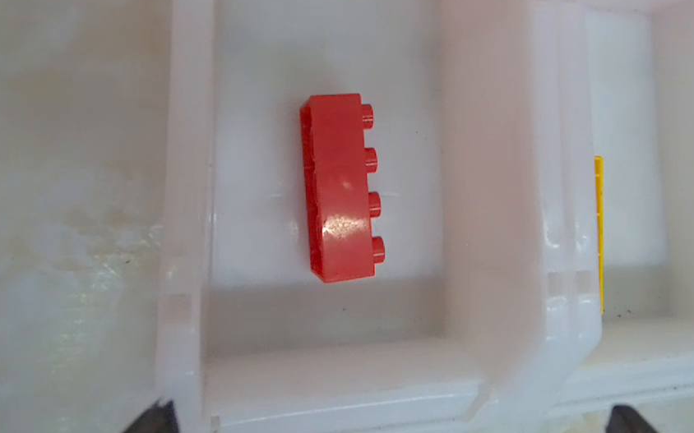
Give me the depth of the spot at 35,283. [centimeters]
=> 21.8
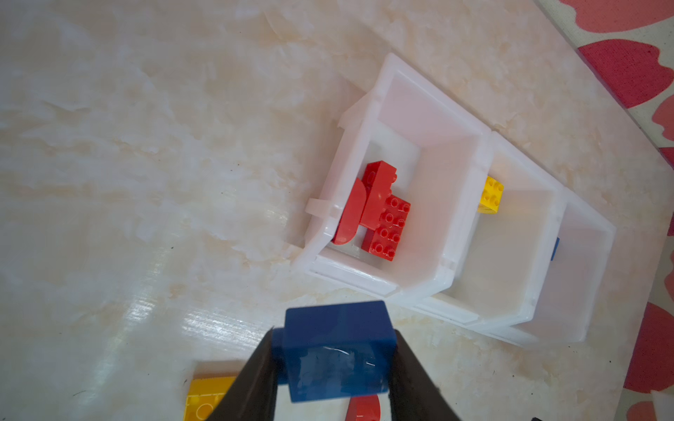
Give me the depth of the spot at 565,348. [centimeters]
=> 40.9
